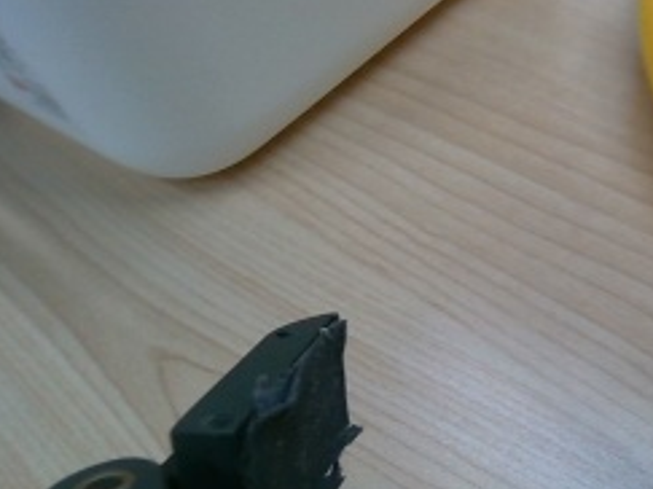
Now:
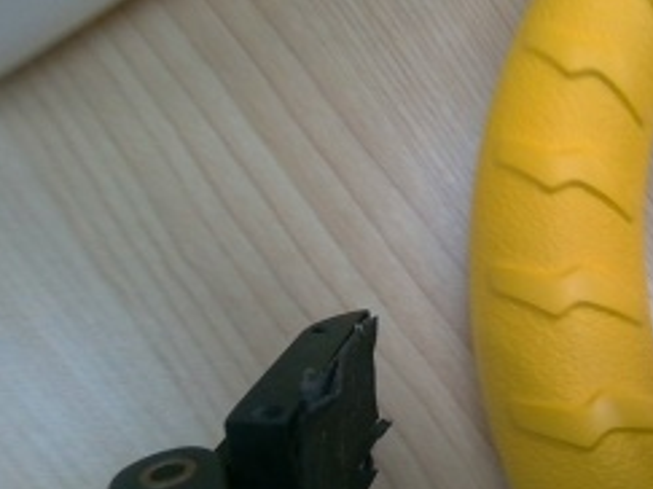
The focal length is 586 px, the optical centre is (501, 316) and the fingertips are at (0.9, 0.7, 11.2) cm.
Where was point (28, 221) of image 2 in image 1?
[285, 245]
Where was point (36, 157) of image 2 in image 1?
[281, 204]
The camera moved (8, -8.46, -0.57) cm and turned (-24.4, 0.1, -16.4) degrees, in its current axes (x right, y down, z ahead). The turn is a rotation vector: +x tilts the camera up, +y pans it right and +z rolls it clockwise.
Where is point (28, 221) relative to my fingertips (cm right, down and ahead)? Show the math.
Match in image 1: (285, 245)
Lens distortion: small
Corrected for the turn = (285, 245) rotated by (24.4, -0.1, 16.4) degrees = (318, -113)
Shift in y = -113 − 221 = -334 px
Pixels from centre = -113 − 316 = -429 px
Depth = (focal length × move down − pixels from centre × move ahead) / shift = (586 × (-8.46) − (-429) × (-0.57)) / (-334) = (-4957.56 − 244.53) / (-334) = -5202.09 / (-334) = 15.6 cm
Right of the camera = (x − centre x) × depth / focal length = (28 − 501) × 15.6 / 586 = -12.6 cm
Down from the camera = (y − centre y) × depth / focal length = (221 − 316) × 15.6 / 586 = -2.5 cm
Offset = (right, down, depth) − fingertips = (-12.6, -2.5, 15.6) − (0.9, 0.7, 11.2) = (-13.5, -3.2, 4.4) cm
Would the fingertips close on that exact spot? no
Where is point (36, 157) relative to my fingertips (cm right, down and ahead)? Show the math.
Match in image 1: (281, 204)
Lens distortion: small
Corrected for the turn = (281, 204) rotated by (24.4, -0.1, 16.4) degrees = (320, -173)
Shift in y = -173 − 157 = -330 px
Pixels from centre = -173 − 316 = -489 px
Depth = (focal length × move down − pixels from centre × move ahead) / shift = (586 × (-8.46) − (-489) × (-0.57)) / (-330) = (-4957.56 − 278.73) / (-330) = -5236.29 / (-330) = 15.9 cm
Right of the camera ≈ -12.8 cm
Down from the camera ≈ -4.4 cm
Offset = (right, down, depth) − fingertips = (-12.8, -4.4, 15.9) − (0.9, 0.7, 11.2) = (-13.7, -5.1, 4.7) cm
Would the fingertips close on that exact spot? no
